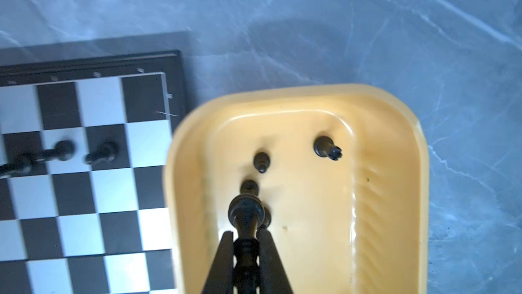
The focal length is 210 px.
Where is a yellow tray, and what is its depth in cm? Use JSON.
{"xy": [349, 207], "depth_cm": 19.5}
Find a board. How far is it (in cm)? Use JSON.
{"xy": [64, 232], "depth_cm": 18.3}
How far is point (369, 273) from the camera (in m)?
0.187
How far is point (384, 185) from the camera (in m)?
0.161
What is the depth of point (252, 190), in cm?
18.4
